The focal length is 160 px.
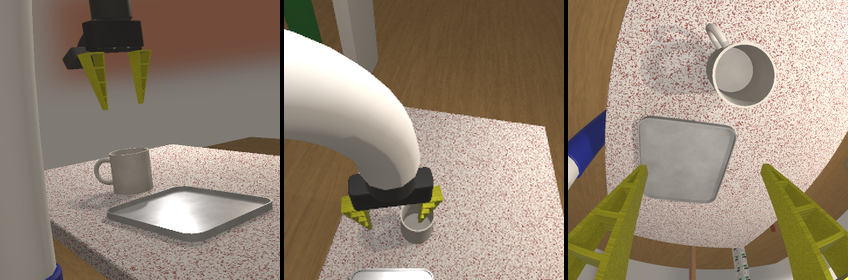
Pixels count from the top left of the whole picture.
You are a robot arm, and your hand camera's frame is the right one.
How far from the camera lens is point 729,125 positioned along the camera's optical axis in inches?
11.25

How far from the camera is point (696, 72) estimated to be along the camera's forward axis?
233 millimetres

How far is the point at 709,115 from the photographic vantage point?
272mm

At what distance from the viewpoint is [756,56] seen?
19.0 centimetres

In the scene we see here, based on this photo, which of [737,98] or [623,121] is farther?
[623,121]

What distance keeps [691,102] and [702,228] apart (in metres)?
0.410

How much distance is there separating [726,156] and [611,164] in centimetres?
25.7

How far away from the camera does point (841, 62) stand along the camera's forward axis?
0.231 meters

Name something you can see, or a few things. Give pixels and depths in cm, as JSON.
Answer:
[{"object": "tray", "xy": [684, 158], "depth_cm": 30.9}, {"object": "mug", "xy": [739, 70], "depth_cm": 23.3}]

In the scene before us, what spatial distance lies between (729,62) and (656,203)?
37.1 centimetres

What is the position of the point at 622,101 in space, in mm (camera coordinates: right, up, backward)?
(-148, 68, -241)

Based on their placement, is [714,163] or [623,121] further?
[714,163]

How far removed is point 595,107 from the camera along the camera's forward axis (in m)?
1.026

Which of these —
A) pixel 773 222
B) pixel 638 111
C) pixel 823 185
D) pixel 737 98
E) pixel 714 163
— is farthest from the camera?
pixel 823 185

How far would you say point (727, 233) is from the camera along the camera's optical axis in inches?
19.64

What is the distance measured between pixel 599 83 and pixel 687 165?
1.100 meters

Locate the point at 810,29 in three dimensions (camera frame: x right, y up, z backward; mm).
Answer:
(198, 201, -200)

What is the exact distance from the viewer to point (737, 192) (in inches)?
15.04
